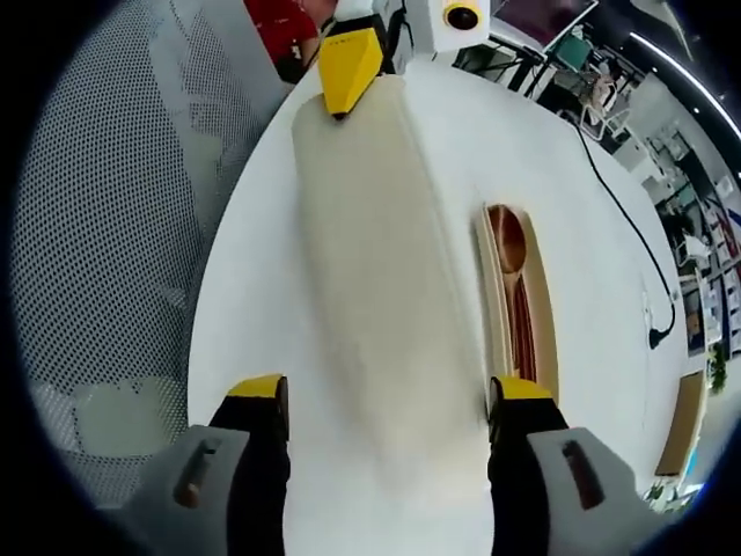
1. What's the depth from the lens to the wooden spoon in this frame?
roughly 17.9cm
